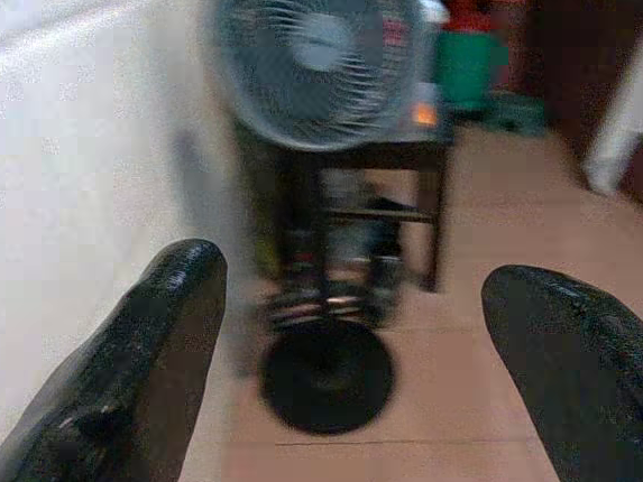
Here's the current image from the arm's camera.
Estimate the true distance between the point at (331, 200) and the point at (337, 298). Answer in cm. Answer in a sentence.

Measured in 3D, the distance from the point at (331, 200) to the point at (337, 298) is 22.2cm.

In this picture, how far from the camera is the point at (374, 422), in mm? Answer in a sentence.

The estimated depth of the point at (374, 422) from the camera is 860mm.

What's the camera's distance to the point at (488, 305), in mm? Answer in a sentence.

From the viewpoint of this photo, the point at (488, 305) is 104mm away.

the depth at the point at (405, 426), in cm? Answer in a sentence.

From where the picture was taken, the point at (405, 426) is about 85.5cm away.

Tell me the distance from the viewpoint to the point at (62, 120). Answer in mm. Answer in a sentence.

The estimated depth of the point at (62, 120) from the camera is 369mm.

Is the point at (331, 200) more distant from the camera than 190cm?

No.

